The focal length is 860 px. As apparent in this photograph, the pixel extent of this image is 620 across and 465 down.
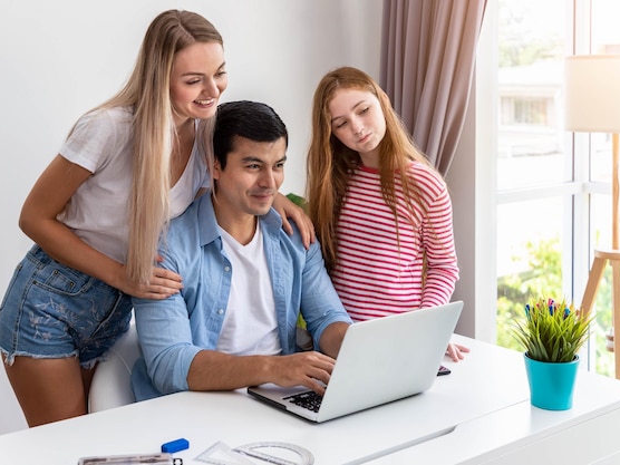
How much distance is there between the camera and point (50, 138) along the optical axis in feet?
8.58

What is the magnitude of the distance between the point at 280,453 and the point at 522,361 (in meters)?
0.71

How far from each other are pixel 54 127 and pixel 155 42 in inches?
32.8

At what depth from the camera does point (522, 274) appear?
146 inches

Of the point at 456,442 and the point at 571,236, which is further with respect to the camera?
the point at 571,236

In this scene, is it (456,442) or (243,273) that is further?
(243,273)

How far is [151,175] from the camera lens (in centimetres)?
188

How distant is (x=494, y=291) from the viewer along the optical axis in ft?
10.6

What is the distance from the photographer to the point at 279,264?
2.02 m

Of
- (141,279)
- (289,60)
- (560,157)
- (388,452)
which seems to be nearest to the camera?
(388,452)

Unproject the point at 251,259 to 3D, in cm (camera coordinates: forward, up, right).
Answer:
(199, -6, -14)

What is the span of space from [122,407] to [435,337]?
0.63 m

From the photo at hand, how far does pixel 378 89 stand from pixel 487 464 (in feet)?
3.39

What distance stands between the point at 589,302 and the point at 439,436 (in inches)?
66.4

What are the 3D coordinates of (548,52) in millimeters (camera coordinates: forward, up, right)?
(3634, 760, 1008)

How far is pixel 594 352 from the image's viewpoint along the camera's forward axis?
372 centimetres

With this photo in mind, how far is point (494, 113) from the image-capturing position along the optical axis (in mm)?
3113

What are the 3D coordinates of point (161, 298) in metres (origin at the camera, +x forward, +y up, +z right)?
(1.83, -0.14, -0.32)

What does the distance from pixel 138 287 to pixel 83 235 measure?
11.0 inches

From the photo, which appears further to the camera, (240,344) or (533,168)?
(533,168)

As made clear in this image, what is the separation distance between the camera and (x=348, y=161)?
7.37 ft

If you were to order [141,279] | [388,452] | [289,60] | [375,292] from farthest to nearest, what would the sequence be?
[289,60] > [375,292] > [141,279] > [388,452]

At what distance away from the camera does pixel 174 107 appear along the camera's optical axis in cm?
196
